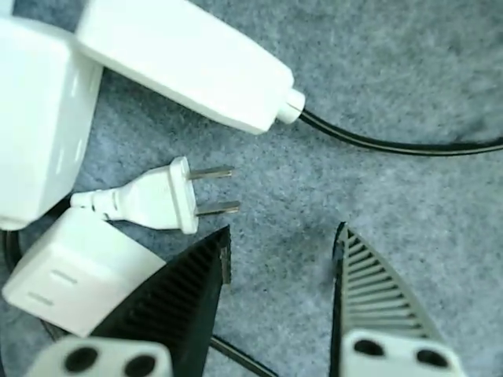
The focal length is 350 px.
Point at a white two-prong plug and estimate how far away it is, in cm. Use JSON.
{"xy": [149, 200], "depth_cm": 12.4}
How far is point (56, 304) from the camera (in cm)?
11.6
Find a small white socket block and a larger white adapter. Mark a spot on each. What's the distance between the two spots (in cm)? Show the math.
Small white socket block: pixel (67, 271), depth ~ 11.2 cm
Larger white adapter: pixel (189, 67), depth ~ 9.2 cm
Offset in the image plane ~ 7.1 cm
Depth offset = 11.2 - 9.2 = 2.0 cm
Straight-line distance = sqrt(offset in the image plane**2 + depth offset**2) = sqrt(7.1**2 + 2.0**2) = 7.4 cm
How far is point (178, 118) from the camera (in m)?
0.126
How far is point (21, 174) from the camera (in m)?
0.101
